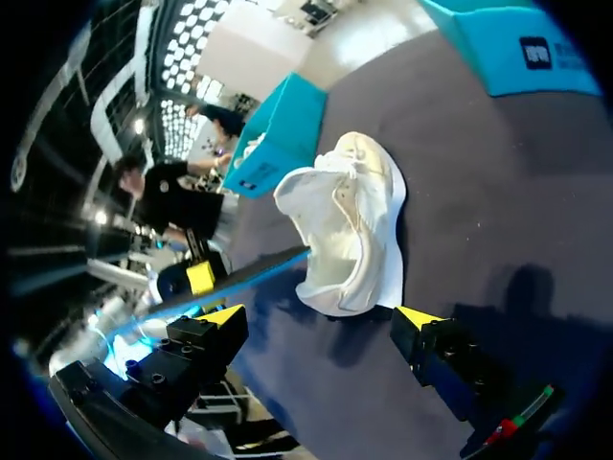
Could you estimate how far the surface at (415,309) is from the camera? 0.211 m
depth of the surface at (340,168) 0.222 m
Judging from the image, how far is the surface at (399,385) from the surface at (307,320)? 0.203 m
How far does the camera sit from the surface at (399,385)? 0.186 m
How far does the surface at (461,308) sit from the surface at (415,309)? 0.058 m
The surface at (227,97) or the surface at (461,308): which one is nearer the camera? the surface at (461,308)
